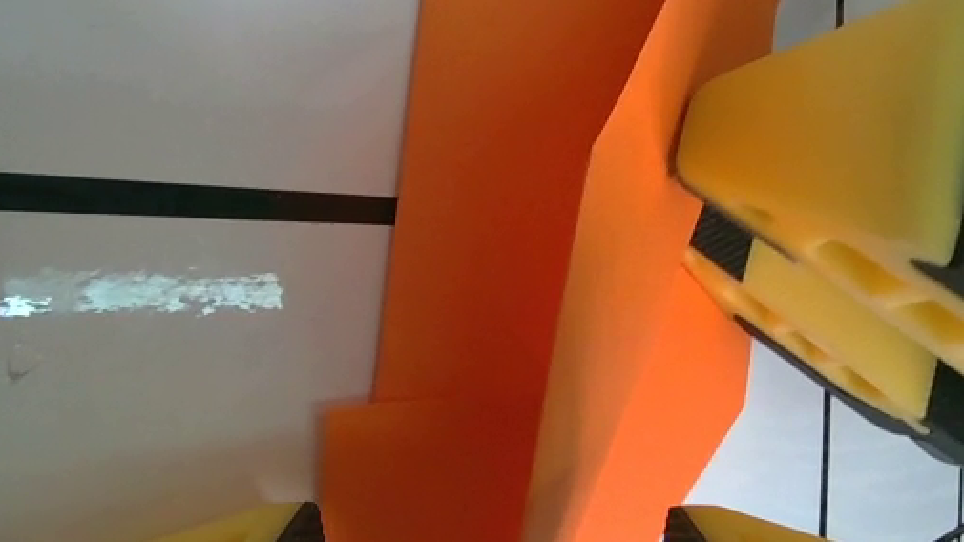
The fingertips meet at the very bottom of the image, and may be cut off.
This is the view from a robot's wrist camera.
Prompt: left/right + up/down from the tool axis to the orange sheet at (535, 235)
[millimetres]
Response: 7 mm to the right; 20 mm up

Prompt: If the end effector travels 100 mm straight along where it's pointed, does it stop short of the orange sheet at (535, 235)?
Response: No

